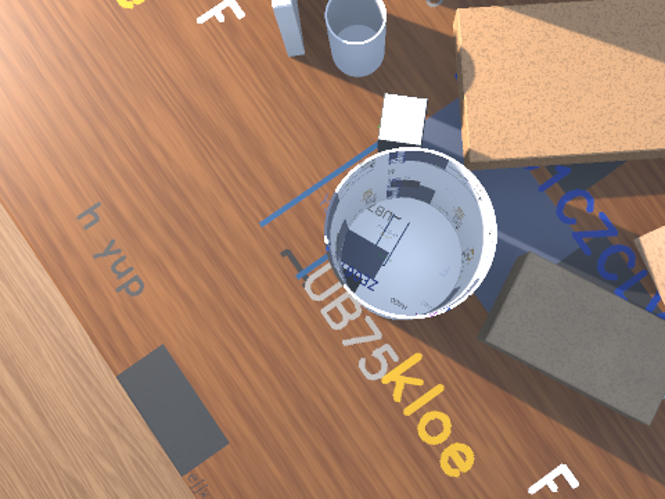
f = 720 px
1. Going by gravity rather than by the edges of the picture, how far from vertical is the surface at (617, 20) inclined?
90°
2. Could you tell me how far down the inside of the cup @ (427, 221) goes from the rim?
11.2 cm
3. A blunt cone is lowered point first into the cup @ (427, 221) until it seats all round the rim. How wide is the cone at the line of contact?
7.1 cm
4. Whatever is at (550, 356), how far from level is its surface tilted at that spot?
0°
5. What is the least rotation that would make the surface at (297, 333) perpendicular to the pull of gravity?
0°
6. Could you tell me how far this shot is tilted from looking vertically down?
7°
